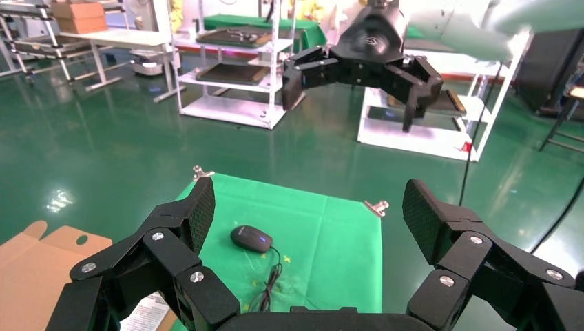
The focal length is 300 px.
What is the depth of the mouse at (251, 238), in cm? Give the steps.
Physical size: about 9.7 cm
Endpoints: (232, 231), (270, 246)
Size in pixels = sqrt((270 - 232)^2 + (246 - 231)^2) = 41 px
Distance from the camera = focal length * physical size / size in pixels = 300 * 9.7 / 41 = 71.0 cm
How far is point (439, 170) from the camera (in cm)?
225.3
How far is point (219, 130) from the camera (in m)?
2.644
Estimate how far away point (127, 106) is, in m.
2.956
